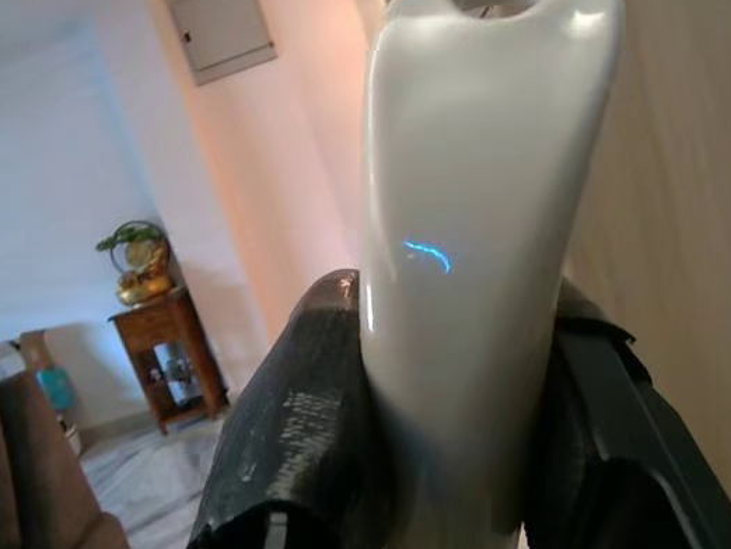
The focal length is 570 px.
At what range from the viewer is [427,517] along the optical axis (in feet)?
0.22

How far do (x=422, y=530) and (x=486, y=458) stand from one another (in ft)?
0.04

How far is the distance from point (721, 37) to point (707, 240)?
0.32 m

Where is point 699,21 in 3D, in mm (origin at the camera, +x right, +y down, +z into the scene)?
(530, -401, 918)

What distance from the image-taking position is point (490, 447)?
0.06m

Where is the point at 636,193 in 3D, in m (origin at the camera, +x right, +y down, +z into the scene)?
(0.453, -0.135, 0.958)

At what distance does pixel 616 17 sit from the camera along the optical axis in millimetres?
64

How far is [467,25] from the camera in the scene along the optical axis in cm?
6.4

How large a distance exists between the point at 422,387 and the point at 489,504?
1.9 cm

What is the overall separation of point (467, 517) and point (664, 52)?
3.447ft

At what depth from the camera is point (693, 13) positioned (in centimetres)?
91.6

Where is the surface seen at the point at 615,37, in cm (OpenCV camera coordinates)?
(2.8, -2.6, 6.3)

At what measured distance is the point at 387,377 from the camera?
6.2 cm

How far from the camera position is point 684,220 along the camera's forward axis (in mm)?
965

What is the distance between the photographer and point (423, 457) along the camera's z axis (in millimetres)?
64

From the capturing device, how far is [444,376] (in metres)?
0.06
